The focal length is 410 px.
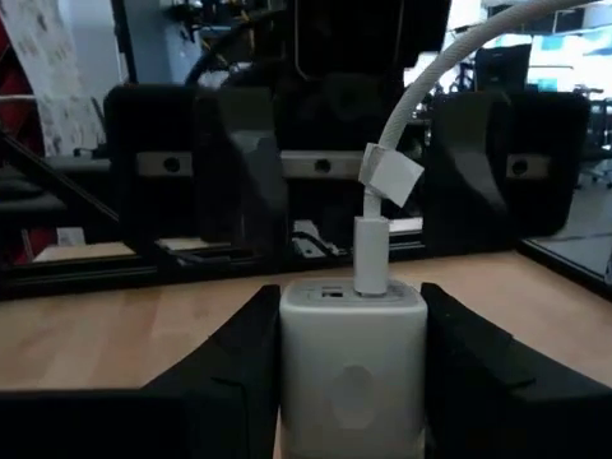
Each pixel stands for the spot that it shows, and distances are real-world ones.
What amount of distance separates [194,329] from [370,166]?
16.04 inches

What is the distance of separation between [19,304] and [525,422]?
0.601 meters

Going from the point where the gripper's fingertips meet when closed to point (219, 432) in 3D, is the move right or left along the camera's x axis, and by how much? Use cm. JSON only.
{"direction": "left", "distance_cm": 2.0}

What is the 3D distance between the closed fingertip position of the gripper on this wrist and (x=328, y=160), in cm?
7.8

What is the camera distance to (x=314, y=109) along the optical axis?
179 millimetres

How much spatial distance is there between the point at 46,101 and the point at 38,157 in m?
1.973

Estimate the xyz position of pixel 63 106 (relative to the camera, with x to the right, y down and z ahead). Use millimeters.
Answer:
(-1290, -653, 2194)

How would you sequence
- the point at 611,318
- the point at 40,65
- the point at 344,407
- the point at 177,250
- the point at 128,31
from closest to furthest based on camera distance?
the point at 344,407, the point at 611,318, the point at 177,250, the point at 128,31, the point at 40,65

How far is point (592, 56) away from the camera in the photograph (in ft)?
14.591

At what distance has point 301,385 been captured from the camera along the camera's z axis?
0.274ft

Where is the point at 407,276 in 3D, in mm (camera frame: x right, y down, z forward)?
(141, 65, 581)

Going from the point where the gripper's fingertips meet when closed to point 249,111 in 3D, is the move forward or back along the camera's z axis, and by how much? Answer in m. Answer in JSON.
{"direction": "forward", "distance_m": 0.028}

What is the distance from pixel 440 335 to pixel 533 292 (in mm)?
517

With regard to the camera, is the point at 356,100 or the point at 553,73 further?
the point at 553,73

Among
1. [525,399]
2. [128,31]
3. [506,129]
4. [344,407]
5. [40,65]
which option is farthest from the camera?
[40,65]

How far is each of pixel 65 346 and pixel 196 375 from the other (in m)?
0.446

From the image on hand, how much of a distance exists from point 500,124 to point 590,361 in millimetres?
344

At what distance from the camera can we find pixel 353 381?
0.273ft

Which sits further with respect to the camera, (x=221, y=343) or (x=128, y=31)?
(x=128, y=31)

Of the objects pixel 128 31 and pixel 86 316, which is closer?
pixel 86 316

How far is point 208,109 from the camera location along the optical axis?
14.5cm

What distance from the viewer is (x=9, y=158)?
1.538ft

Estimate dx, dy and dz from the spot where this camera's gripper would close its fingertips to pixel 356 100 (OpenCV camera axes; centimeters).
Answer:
(1.1, -7.4, 6.9)

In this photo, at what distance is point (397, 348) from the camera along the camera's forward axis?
83mm

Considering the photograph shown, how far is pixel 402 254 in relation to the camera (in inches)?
24.72

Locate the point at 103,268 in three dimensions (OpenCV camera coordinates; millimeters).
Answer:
(-279, 54, 571)

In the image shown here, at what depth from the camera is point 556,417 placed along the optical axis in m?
0.051
